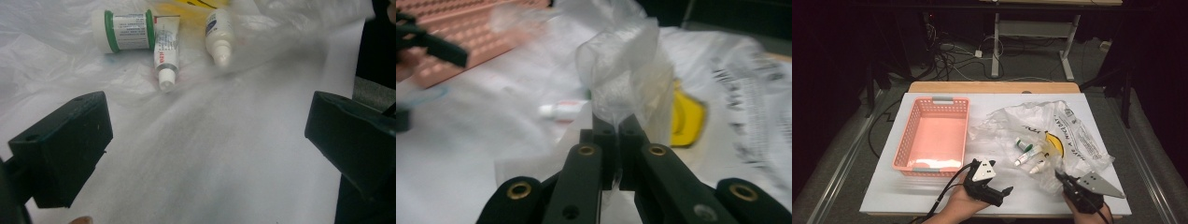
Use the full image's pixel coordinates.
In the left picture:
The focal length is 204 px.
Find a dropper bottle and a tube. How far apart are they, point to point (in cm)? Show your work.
Dropper bottle: pixel (220, 35), depth ≈ 21.0 cm
Tube: pixel (165, 51), depth ≈ 20.1 cm
Gap in the image plane ≈ 5.8 cm
Depth gap = 21.0 − 20.1 = 0.9 cm
Straight-line distance = √(gap in the image plane² + depth gap²) = √(5.8² + 0.9²) = 5.9 cm
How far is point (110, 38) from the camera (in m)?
0.19
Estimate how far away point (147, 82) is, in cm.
19.2
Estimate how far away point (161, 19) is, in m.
0.25
